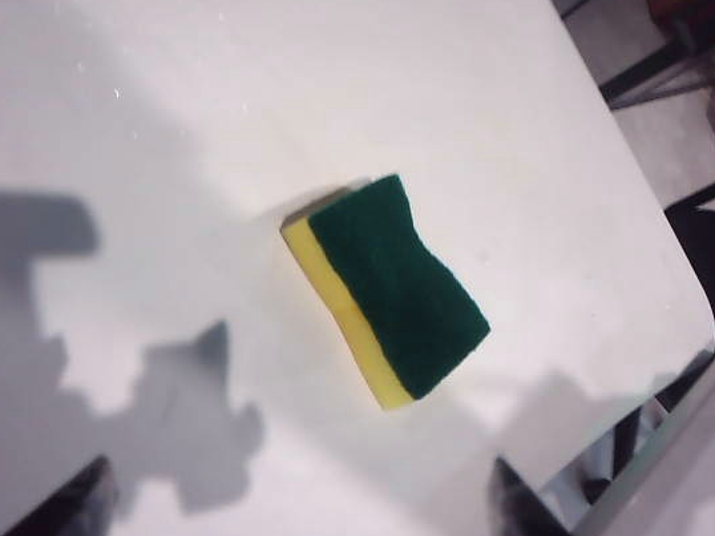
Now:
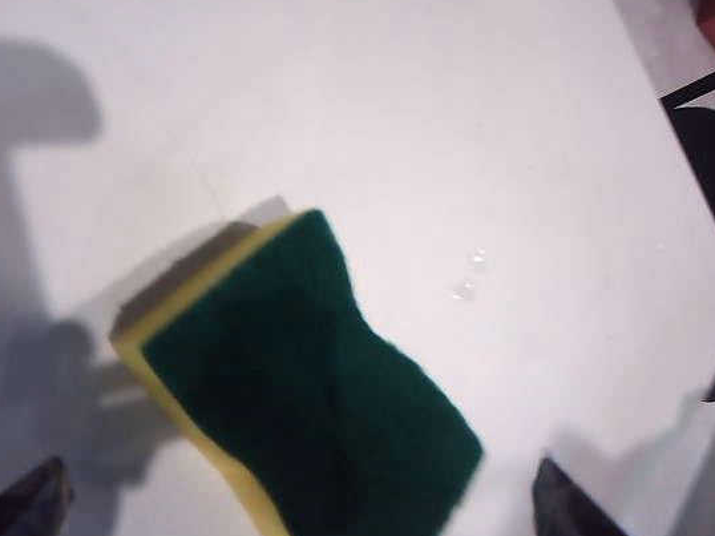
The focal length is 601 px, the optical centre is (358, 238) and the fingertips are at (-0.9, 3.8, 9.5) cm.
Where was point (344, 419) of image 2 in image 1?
[405, 286]
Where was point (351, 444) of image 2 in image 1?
[409, 299]
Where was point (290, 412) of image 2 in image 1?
[376, 273]
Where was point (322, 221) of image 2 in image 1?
[398, 181]
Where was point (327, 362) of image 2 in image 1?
[397, 254]
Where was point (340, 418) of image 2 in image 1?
[403, 284]
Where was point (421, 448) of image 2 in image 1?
[450, 314]
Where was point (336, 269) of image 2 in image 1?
[405, 207]
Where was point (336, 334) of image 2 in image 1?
[403, 242]
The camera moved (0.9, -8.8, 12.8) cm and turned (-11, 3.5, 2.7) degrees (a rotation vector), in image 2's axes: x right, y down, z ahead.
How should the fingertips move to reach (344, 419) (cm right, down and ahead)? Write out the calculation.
In image 1: (405, 286)
Lens distortion: small
With the camera's turn undone = (405, 286) rotated by (11, -3.5, -2.7) degrees = (368, 169)
Shift in y = 169 - 419 = -250 px
Pixels from centre = 169 - 238 = -69 px
Depth = (focal length × move down - pixels from centre × move ahead) / shift = (601 × (-8.8) - (-69) × 12.8) / (-250) = (-5288.8 - (-883.2)) / (-250) = -4405.6 / (-250) = 17.6 cm
Right of the camera = (x - centre x) × depth / focal length = (344 - 358) × 17.6 / 601 = -0.4 cm
Down from the camera = (y - centre y) × depth / focal length = (419 - 238) × 17.6 / 601 = 5.3 cm
Offset = (right, down, depth) - fingertips = (-0.4, 5.3, 17.6) - (-0.9, 3.8, 9.5) = (0.5, 1.5, 8.1) cm
Between the fingers? no
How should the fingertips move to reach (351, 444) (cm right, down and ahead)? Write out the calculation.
In image 1: (409, 299)
Lens distortion: small
With the camera's turn undone = (409, 299) rotated by (11, -3.5, -2.7) degrees = (372, 182)
Shift in y = 182 - 444 = -262 px
Pixels from centre = 182 - 238 = -56 px
Depth = (focal length × move down - pixels from centre × move ahead) / shift = (601 × (-8.8) - (-56) × 12.8) / (-262) = (-5288.8 - (-716.8)) / (-262) = -4572 / (-262) = 17.5 cm
Right of the camera = (x - centre x) × depth / focal length = (351 - 358) × 17.5 / 601 = -0.2 cm
Down from the camera = (y - centre y) × depth / focal length = (444 - 238) × 17.5 / 601 = 6.0 cm
Offset = (right, down, depth) - fingertips = (-0.2, 6.0, 17.5) - (-0.9, 3.8, 9.5) = (0.7, 2.2, 8.0) cm
Between the fingers? no
